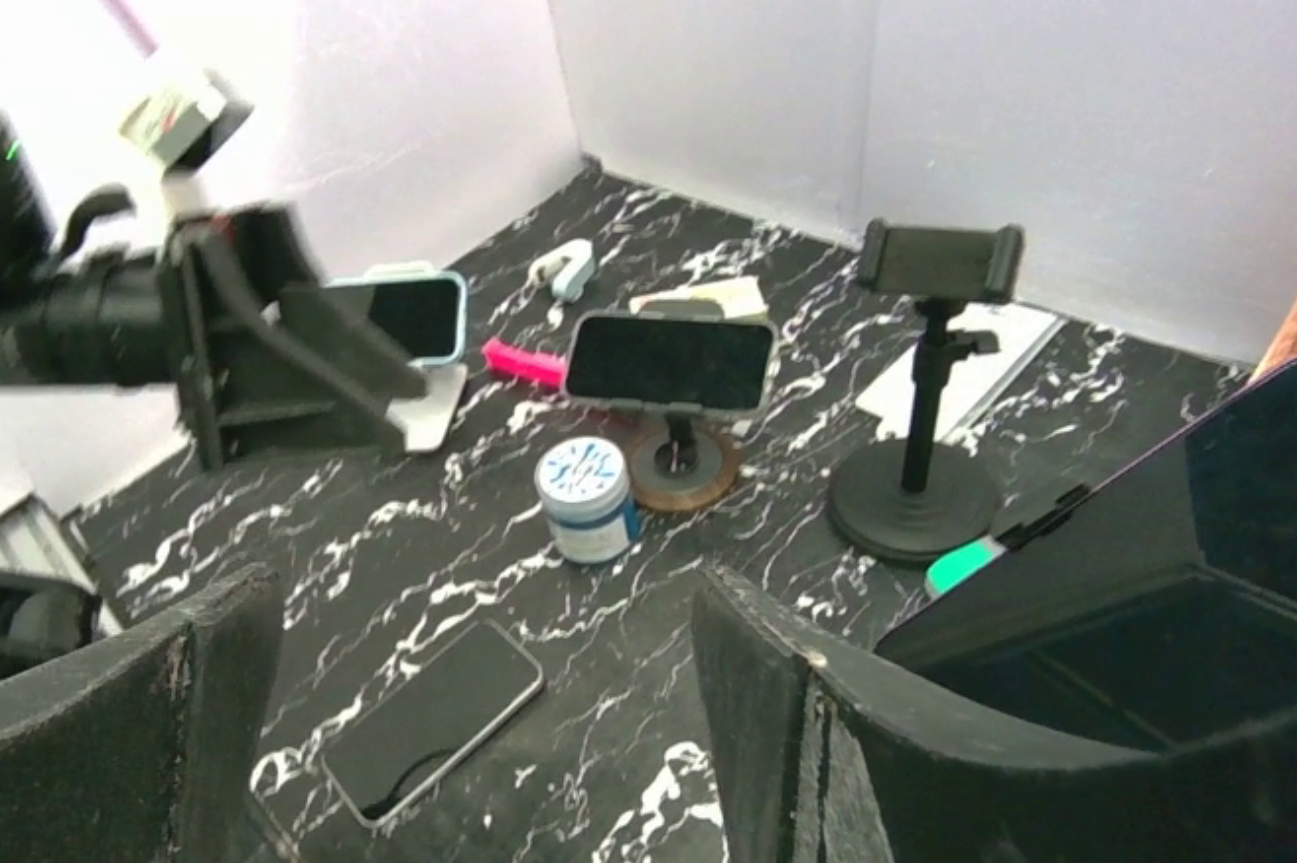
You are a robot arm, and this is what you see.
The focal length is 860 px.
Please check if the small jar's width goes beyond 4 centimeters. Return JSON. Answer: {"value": true}
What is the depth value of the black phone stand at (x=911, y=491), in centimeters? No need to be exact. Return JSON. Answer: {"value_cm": 58}
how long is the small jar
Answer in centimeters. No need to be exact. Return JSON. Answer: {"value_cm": 9}
